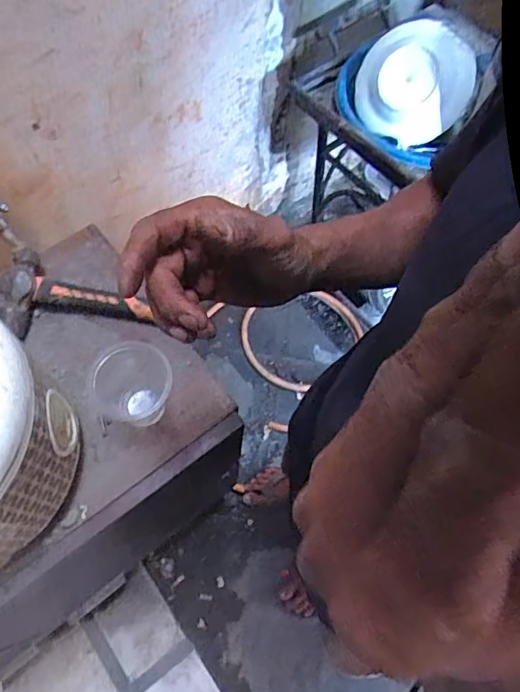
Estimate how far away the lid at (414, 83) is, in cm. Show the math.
Edge pixels: (415, 19), (414, 146)
True size ≈ 24.9 cm
Size in pixels = √((415 - 414)² + (146 - 19)²) = 127 px
Focal length ≈ 520 px
Depth = focal length × true size / size in pixels = 520 × 24.9 / 127 = 102.0 cm
